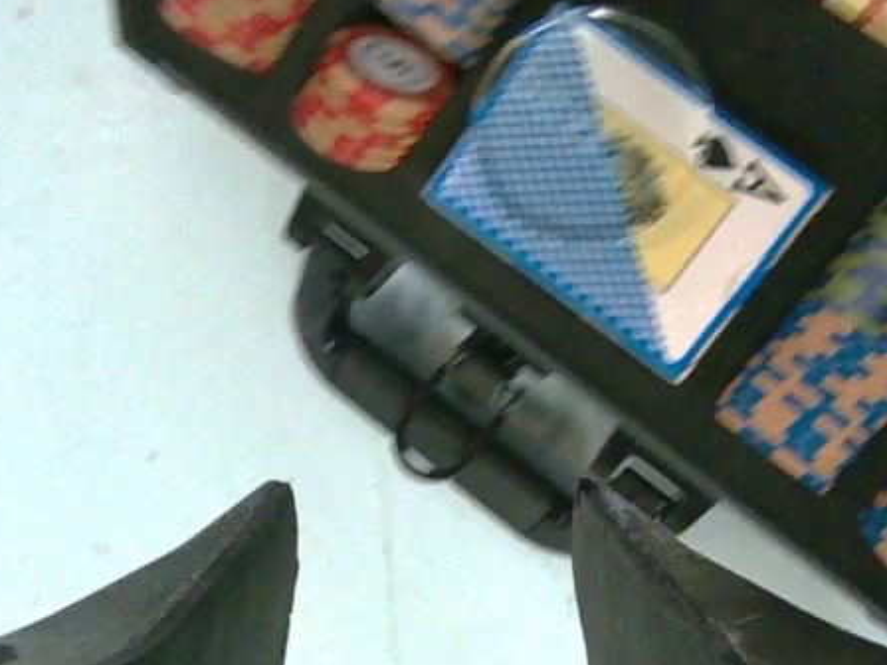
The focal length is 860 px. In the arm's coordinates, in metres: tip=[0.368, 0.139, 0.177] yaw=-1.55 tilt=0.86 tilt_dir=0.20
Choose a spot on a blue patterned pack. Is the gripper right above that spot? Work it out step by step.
Blue patterned pack: pixel (606, 179)
Where the gripper would land: (526, 428)
Gap right in the image ≈ 0.029 m
Gap up in the image ≈ 0.073 m
Image right, in the arm's axes = (cos(yaw), sin(yaw)) = (cos(-1.55), sin(-1.55)) = (0.021, -1.000)
Image up, in the arm's axes = (-sin(yaw), cos(yaw)) = (1.000, 0.021)
Move = gap right × image right + gap up × image up = 0.029 × (0.021, -1.000) + 0.073 × (1.000, 0.021) = (0.074, -0.027) m
Target = tip + move = (0.368, 0.139) + (0.074, -0.027) = (0.442, 0.112) m
Length of the move = √(0.074² + (-0.027)²) = 0.079 m
Lined up (within 0.02 m)? 0.079 ≥ 0.02, so no
